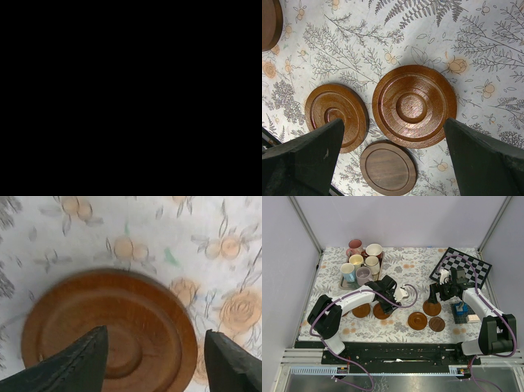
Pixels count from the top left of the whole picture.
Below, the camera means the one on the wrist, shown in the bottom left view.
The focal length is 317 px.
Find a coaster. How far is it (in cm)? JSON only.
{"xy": [142, 325], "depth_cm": 19.3}
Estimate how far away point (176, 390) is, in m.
0.212
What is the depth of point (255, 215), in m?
0.173
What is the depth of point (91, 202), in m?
0.168
